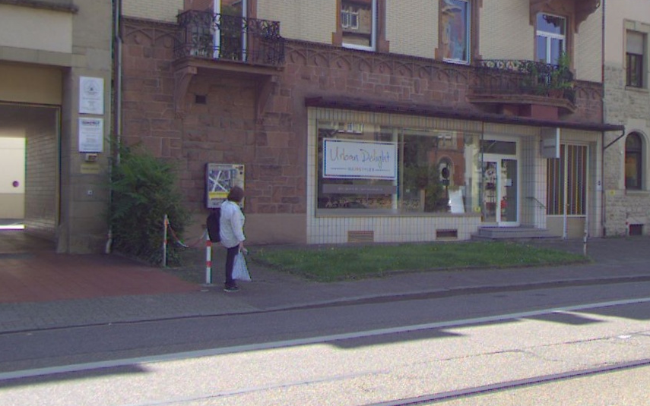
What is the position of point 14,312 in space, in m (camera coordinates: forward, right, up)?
(9.27, -3.73, -1.27)

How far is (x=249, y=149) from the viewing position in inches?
730

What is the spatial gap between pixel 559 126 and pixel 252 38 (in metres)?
11.2

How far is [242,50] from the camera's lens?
60.6 ft

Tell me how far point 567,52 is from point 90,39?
1545cm

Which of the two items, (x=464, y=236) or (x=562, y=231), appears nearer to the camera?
(x=464, y=236)

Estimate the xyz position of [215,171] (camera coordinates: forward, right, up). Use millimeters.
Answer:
(17789, -2560, 715)

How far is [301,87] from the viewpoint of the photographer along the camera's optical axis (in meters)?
19.3

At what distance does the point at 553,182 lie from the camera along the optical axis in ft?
80.2

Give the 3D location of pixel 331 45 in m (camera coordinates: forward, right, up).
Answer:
(19.64, 0.18, 3.98)

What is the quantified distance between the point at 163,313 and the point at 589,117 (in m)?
19.3

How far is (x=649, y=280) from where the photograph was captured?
13.5 metres

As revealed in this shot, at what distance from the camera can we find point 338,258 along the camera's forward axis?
13.6m

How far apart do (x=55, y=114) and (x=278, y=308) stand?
30.7ft

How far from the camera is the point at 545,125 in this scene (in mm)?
23210

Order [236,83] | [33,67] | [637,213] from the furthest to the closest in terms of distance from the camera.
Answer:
1. [637,213]
2. [236,83]
3. [33,67]

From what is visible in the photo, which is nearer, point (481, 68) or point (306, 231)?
point (306, 231)

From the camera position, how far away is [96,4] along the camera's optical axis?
1639 centimetres

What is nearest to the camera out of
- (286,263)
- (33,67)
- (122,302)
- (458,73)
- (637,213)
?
(122,302)

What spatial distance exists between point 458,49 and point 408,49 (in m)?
2.48

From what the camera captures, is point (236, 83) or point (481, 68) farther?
point (481, 68)

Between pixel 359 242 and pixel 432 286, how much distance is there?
4.64 metres

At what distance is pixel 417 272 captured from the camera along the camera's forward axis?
1328cm
